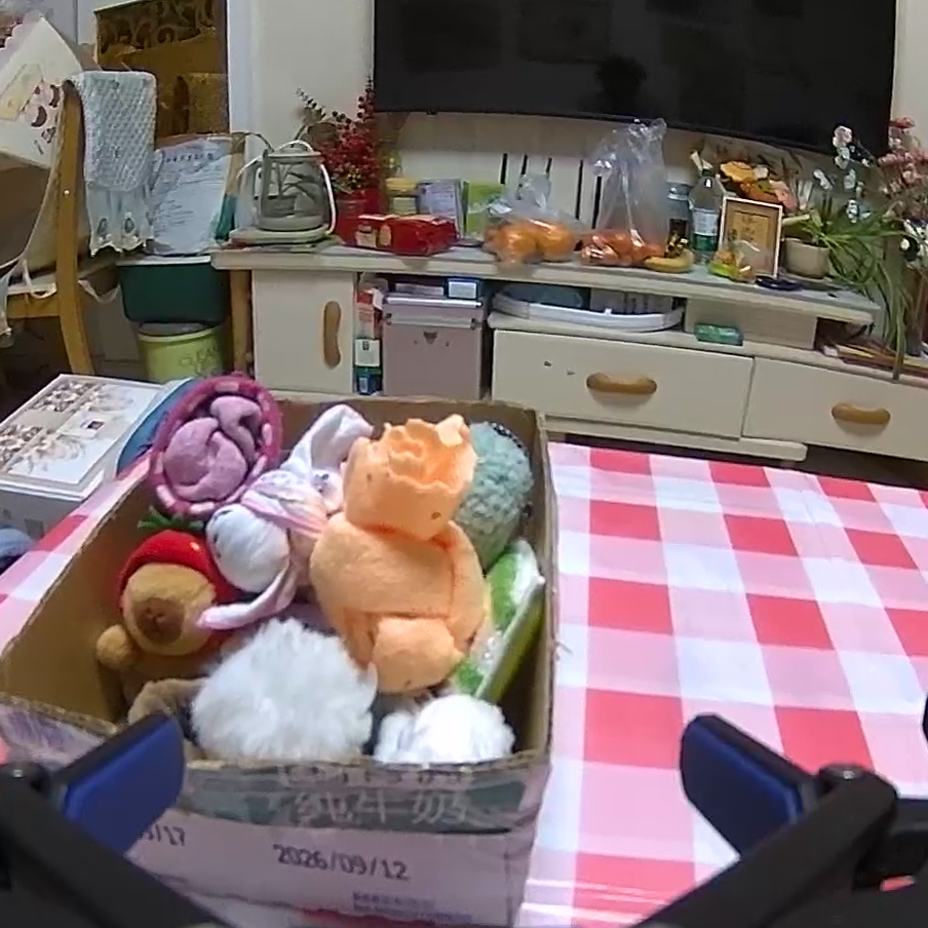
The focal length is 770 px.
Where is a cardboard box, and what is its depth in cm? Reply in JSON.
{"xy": [277, 835], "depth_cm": 24.2}
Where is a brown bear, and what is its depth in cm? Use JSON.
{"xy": [159, 614], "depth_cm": 31.3}
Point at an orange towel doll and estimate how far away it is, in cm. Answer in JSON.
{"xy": [400, 563], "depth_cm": 28.9}
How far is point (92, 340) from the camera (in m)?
1.936
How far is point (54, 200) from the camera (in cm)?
132.8
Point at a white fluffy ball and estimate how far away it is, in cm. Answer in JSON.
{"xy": [282, 691], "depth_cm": 25.2}
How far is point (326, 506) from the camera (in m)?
0.318
